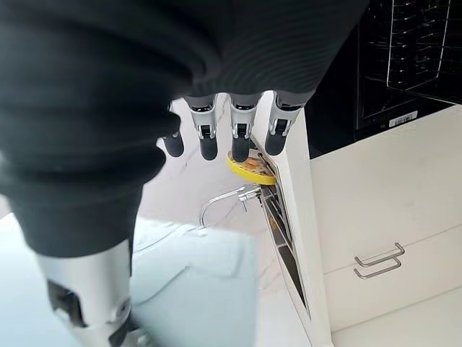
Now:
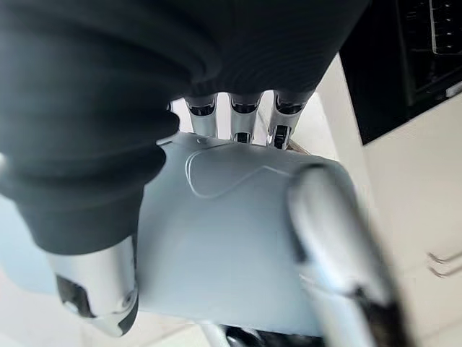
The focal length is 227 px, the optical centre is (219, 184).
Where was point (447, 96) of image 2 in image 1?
[390, 126]
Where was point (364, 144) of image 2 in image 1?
[312, 158]
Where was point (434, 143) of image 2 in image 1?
[372, 165]
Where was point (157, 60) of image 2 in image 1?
on the gripper
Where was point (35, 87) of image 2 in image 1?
on the gripper
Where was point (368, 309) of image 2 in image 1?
moved
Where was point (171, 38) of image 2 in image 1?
on the gripper
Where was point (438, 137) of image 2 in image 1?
[376, 160]
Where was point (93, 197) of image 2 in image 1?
on the gripper
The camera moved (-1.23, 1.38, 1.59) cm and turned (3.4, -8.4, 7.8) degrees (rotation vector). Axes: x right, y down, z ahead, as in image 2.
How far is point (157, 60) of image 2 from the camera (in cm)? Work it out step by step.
In image 1: it moves with the camera, so can't triangulate
Depth ≈ 4.6 cm
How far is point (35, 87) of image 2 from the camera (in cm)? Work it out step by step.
In image 1: it moves with the camera, so can't triangulate
Depth ≈ 3.6 cm
